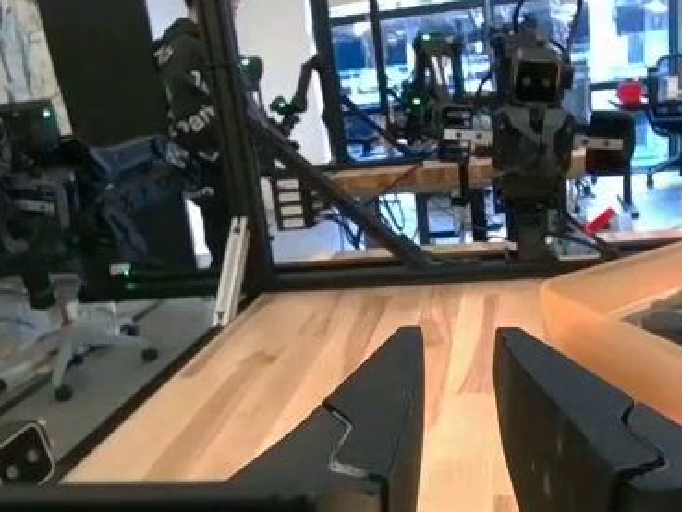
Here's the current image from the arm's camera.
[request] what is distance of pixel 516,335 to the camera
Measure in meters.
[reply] The camera is 0.098 m from pixel 516,335.
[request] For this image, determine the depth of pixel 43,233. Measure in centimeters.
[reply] I'd say 77.7 cm.
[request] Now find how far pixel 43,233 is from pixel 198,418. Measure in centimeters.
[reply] About 38.4 cm apart.
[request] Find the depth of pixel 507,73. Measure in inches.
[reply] 23.0 in from the camera.
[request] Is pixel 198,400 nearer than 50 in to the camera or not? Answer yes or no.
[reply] yes
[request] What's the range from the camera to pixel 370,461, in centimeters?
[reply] Pixel 370,461 sits about 6.1 cm away.
